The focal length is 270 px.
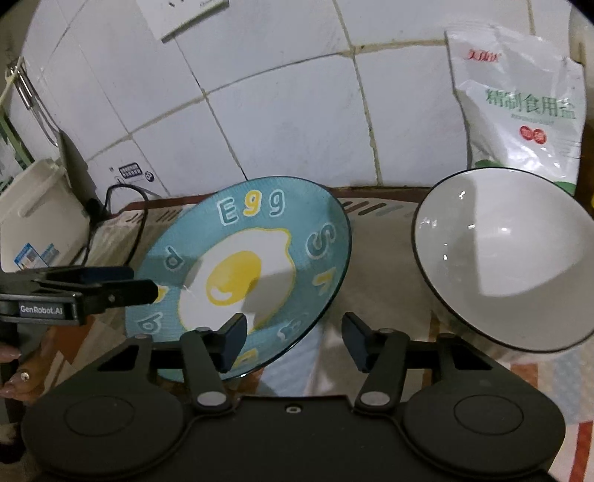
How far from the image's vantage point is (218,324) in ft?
0.644

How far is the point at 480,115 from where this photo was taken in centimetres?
14.5

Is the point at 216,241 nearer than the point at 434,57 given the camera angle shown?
No

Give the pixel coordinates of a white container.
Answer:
(37,211)

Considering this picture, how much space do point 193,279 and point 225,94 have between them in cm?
18.0

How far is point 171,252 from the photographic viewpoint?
0.260m

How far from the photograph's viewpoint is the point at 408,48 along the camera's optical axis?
0.480 ft

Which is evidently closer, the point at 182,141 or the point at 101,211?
the point at 182,141

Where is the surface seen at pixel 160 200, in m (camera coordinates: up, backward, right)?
(0.089, -0.392, -0.205)

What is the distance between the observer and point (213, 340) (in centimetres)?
10.1

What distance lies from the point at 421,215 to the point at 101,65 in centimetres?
39.1

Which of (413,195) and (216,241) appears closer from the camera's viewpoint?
(413,195)

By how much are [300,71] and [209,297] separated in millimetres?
204

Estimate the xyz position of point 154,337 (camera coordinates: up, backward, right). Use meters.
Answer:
(-0.064, -0.193, -0.108)

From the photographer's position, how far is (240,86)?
22.0cm

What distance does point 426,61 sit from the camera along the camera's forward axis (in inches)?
5.88

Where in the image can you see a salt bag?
[519, 104]

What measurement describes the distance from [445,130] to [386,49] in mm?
82

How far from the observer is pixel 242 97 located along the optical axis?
22.9 centimetres

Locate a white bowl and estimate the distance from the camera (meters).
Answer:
[508,266], 0.133 meters
